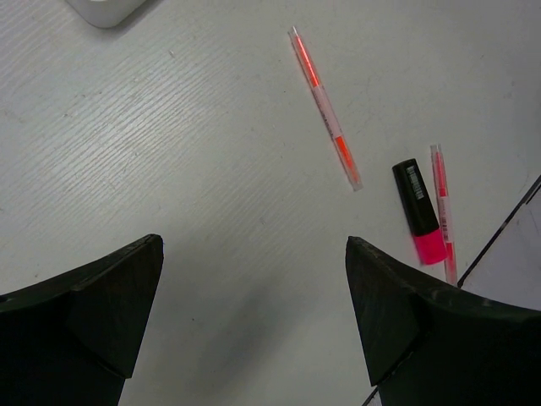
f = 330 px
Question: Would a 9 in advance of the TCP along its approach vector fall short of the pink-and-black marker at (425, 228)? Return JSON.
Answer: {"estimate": false}

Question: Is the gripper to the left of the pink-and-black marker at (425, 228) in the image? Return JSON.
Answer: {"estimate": true}

